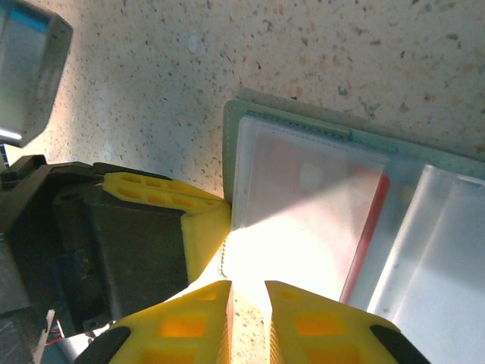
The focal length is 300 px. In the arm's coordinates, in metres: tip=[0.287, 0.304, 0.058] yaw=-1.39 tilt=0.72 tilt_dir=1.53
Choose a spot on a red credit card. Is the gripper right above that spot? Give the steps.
Red credit card: pixel (369, 231)
Where the gripper would land: (309, 246)
Gap right in the picture ≈ 0.022 m
Gap up in the picture ≈ 0.014 m
Picture right, in the arm's axes = (cos(yaw), sin(yaw)) = (cos(-1.39), sin(-1.39)) = (0.180, -0.984)
Picture up, in the arm's axes = (-sin(yaw), cos(yaw)) = (0.984, 0.180)
Move = gap right · picture right + gap up · picture up = 0.022 · (0.180, -0.984) + 0.014 · (0.984, 0.180) = (0.018, -0.019) m
Goal = tip + move = (0.287, 0.304) + (0.018, -0.019) = (0.305, 0.285) m
Distance to move = √(0.018² + (-0.019)²) = 0.026 m
Lined up (within 0.02 m)? 0.026 ≥ 0.02, so no
